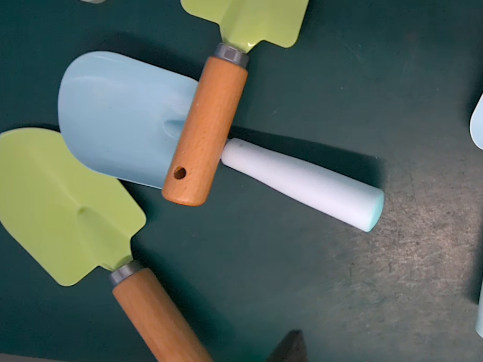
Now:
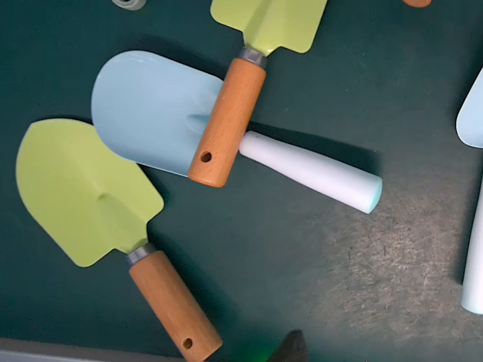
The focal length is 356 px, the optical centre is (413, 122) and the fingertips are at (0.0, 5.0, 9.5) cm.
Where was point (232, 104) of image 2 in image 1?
[208, 110]
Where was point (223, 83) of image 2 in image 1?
[198, 87]
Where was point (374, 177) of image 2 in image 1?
[374, 189]
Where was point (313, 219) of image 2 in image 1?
[310, 233]
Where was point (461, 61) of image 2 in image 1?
[475, 50]
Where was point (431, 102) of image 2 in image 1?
[440, 100]
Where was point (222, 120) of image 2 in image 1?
[197, 130]
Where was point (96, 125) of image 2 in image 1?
[64, 136]
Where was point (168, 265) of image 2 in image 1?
[154, 284]
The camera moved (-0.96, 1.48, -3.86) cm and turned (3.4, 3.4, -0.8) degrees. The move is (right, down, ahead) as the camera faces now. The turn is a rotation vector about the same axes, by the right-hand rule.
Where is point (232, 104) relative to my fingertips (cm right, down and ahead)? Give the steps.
Same point in image 1: (208, 110)
Lens distortion: small
Without the rotation = (208, 110) rotated by (-3.4, -3.4, 0.8) degrees = (179, 128)
Disparity in x = 179 − 232 = -53 px
Pixels from centre = 179 − 413 = -234 px
Depth = (focal length × move right − pixels from centre × move ahead) / disparity = (356 × (-0.96) − (-234) × (-3.86)) / (-53) = (-341.76 − 903.24) / (-53) = -1245 / (-53) = 23.5 cm
Right of the camera = (x − centre x) × depth / focal length = (232 − 413) × 23.5 / 356 = -11.9 cm
Down from the camera = (y − centre y) × depth / focal length = (104 − 122) × 23.5 / 356 = -1.2 cm
Offset = (right, down, depth) − fingertips = (-11.9, -1.2, 23.5) − (0.0, 5.0, 9.5) = (-11.9, -6.2, 14.0) cm
Would closing now pinch that exact spot? no
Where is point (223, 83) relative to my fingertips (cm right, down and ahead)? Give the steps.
Same point in image 1: (198, 87)
Lens distortion: small
Without the rotation = (198, 87) rotated by (-3.4, -3.4, 0.8) degrees = (169, 104)
Disparity in x = 169 − 223 = -54 px
Pixels from centre = 169 − 413 = -244 px
Depth = (focal length × move right − pixels from centre × move ahead) / disparity = (356 × (-0.96) − (-244) × (-3.86)) / (-54) = (-341.76 − 941.84) / (-54) = -1283.6 / (-54) = 23.8 cm
Right of the camera = (x − centre x) × depth / focal length = (223 − 413) × 23.8 / 356 = -12.7 cm
Down from the camera = (y − centre y) × depth / focal length = (83 − 122) × 23.8 / 356 = -2.6 cm
Offset = (right, down, depth) − fingertips = (-12.7, -2.6, 23.8) − (0.0, 5.0, 9.5) = (-12.7, -7.6, 14.3) cm
Would closing now pinch that exact spot? no
